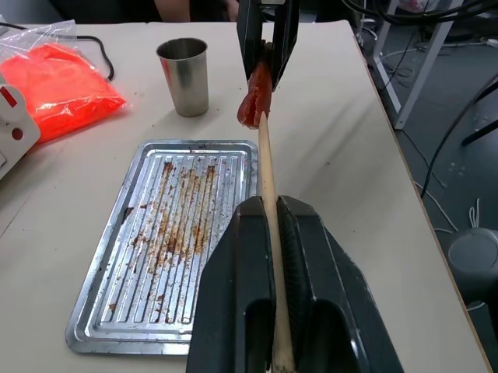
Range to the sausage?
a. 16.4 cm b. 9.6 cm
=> a. 16.4 cm
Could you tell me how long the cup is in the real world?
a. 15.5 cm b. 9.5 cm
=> b. 9.5 cm
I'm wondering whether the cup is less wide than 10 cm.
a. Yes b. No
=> a. Yes
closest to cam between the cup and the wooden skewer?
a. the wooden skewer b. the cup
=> a. the wooden skewer
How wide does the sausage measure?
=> 1.3 cm
